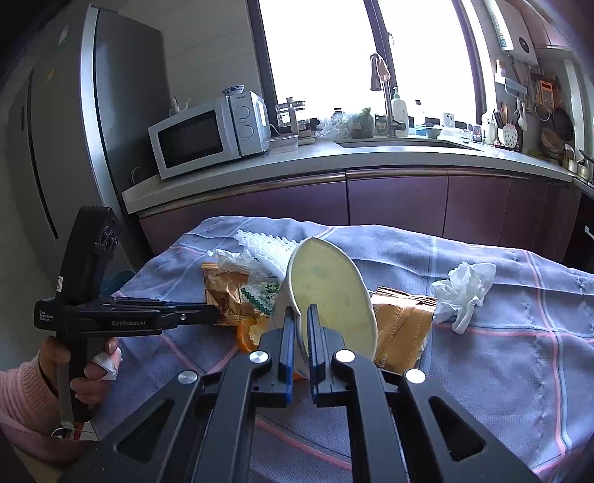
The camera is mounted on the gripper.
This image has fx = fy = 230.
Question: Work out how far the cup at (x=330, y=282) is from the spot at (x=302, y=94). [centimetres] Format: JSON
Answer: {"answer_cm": 127.2}

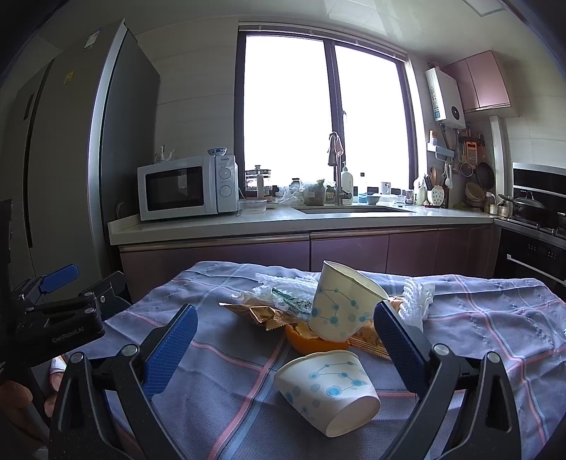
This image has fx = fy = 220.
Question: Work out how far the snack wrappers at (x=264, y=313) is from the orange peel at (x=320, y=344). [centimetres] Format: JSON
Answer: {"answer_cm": 8.8}

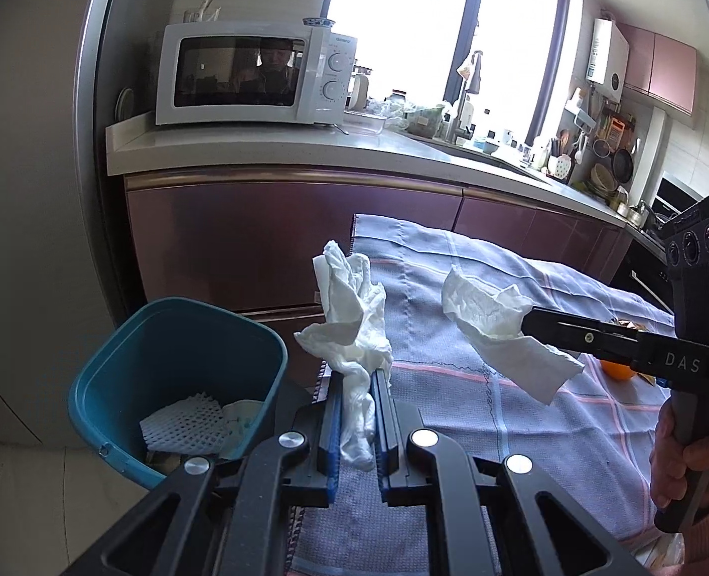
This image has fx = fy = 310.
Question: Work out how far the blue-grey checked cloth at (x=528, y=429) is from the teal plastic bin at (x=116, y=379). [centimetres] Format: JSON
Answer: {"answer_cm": 40.6}

